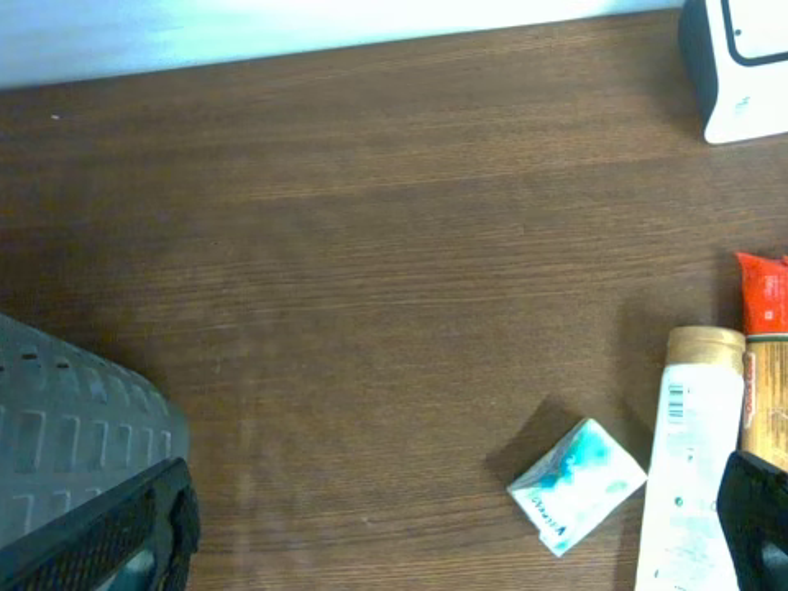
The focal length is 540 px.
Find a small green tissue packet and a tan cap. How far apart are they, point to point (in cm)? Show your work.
Small green tissue packet: at (585, 476), depth ≈ 33.6 cm
Tan cap: at (710, 345), depth ≈ 34.4 cm
Offset in the image plane ≈ 11.7 cm
Depth offset = 34.4 − 33.6 = 0.8 cm
Total distance = √(offset in the image plane² + depth offset²) = √(11.7² + 0.8²) = 11.7 cm
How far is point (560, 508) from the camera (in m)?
0.332
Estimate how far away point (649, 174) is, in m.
0.431
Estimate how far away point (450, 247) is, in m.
0.424
